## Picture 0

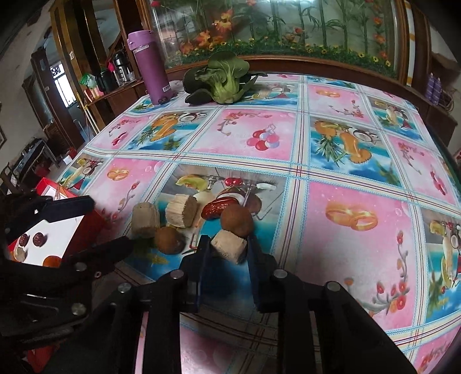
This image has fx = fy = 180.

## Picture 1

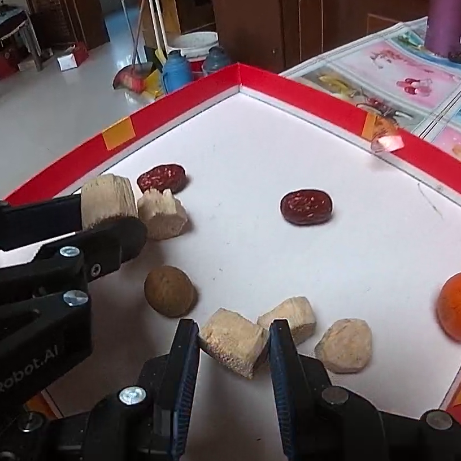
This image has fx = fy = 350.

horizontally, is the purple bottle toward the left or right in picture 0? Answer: left
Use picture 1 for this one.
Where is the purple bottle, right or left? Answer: right
